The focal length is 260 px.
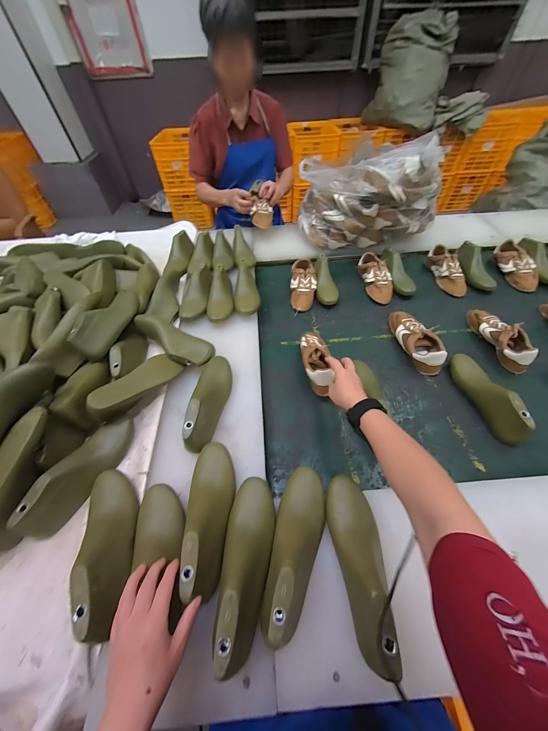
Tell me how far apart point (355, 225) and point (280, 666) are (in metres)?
1.09

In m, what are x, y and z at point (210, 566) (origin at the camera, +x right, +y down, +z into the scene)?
(-0.093, 0.294, 0.372)

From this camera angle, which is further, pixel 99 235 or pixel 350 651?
pixel 99 235

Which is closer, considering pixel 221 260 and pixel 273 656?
pixel 273 656

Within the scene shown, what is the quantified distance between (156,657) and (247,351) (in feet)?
1.74

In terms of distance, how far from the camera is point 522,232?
1.09 meters

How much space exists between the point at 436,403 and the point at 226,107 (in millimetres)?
1352

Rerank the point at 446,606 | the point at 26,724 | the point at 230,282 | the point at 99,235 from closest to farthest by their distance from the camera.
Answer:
the point at 446,606 → the point at 26,724 → the point at 230,282 → the point at 99,235

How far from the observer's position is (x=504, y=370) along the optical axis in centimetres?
68.2

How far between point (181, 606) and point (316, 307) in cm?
78.1

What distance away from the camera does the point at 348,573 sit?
1.219 feet

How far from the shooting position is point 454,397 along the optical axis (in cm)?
63.2

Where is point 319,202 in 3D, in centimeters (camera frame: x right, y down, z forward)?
(16.4, -58.9, 92.1)

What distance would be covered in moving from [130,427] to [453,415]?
733mm

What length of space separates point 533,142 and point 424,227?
3.761ft

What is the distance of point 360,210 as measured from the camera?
0.86 m

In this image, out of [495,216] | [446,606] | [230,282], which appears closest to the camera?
[446,606]

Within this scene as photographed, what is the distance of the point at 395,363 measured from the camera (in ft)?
2.31

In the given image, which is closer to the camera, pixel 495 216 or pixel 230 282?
pixel 230 282

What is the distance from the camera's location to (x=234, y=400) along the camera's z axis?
58.6 centimetres

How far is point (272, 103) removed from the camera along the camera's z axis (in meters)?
1.11

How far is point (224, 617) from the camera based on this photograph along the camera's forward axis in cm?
31.4

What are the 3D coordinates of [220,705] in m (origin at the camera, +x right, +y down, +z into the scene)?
(-0.069, 0.439, 0.330)
